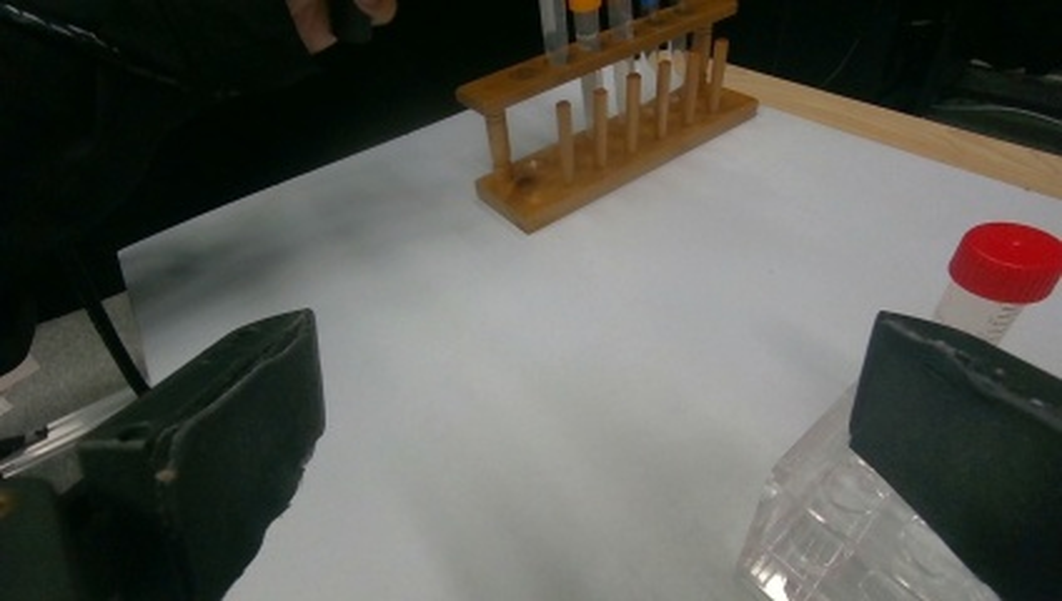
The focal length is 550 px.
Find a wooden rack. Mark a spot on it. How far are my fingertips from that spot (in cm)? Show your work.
Where the fingertips would meet: at (573, 331), depth ≈ 11.2 cm
Wooden rack: at (539, 186), depth ≈ 38.9 cm
Forward = object depth − fingertip depth = 38.9 − 11.2 = 27.7 cm
Right of the fingertips ≈ -0.2 cm
Down from the fingertips ≈ -8.7 cm
Total distance = √(forward² + right² + down²) = √(27.7² + (-0.2)² + (-8.7)²) = 29.0 cm
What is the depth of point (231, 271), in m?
0.382
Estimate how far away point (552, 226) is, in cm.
37.7
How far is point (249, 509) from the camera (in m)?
0.067
